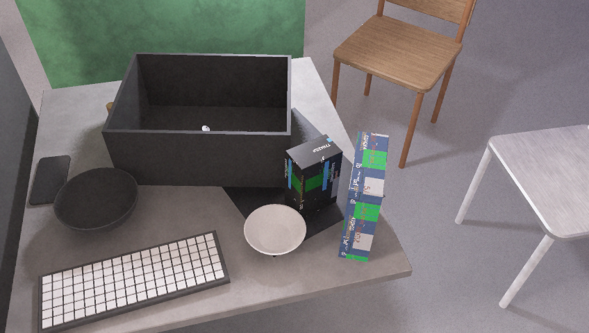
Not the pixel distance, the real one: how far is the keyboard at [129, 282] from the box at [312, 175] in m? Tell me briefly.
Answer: Best guess: 0.421 metres.
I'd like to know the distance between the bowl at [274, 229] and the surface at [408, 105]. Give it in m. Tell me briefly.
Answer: Around 1.648 metres, point to point.
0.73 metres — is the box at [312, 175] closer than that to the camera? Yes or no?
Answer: no
